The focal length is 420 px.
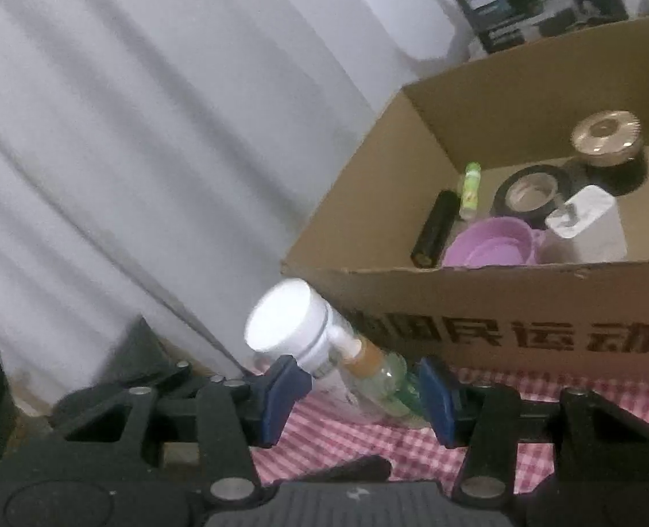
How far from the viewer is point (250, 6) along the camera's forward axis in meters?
1.244

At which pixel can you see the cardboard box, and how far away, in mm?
[563, 325], 169 mm

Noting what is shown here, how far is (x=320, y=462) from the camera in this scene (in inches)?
11.48

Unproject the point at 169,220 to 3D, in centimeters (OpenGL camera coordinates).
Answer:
(-44.6, 12.3, -117.6)

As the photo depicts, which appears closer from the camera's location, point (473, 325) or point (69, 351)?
point (473, 325)

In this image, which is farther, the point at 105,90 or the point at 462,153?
the point at 105,90

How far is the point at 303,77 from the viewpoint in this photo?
135.9 centimetres

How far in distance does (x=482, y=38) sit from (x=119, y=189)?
107.7cm

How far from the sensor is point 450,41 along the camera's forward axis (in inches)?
60.90

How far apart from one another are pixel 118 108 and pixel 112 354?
663 millimetres

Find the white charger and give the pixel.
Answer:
(589, 224)

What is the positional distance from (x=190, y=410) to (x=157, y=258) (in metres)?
1.148

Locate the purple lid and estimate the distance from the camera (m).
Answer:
(489, 244), 0.310 m

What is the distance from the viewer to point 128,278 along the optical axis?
1074 mm

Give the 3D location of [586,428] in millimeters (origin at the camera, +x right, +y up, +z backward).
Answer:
(49, -31, -66)

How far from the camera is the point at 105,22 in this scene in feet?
3.220

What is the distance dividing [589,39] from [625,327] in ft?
0.721

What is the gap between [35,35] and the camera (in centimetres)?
85.2

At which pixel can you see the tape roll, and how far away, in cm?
(532,190), 31.7 cm

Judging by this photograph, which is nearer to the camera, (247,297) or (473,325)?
(473,325)

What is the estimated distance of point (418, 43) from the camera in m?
1.407
